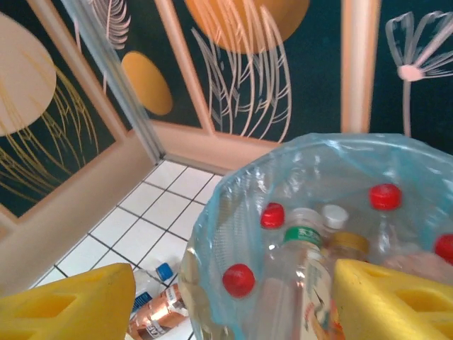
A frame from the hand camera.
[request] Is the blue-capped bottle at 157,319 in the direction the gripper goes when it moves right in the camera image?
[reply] no
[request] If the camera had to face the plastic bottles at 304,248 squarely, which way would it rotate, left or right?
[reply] right
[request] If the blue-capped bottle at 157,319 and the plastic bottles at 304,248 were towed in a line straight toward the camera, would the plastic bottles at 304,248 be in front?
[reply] yes
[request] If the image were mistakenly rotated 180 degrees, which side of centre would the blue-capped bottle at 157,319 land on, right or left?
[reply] right
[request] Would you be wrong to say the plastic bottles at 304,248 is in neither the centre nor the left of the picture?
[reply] no
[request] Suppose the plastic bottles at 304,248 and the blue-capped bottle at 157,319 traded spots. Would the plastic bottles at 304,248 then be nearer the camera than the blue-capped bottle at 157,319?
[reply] no
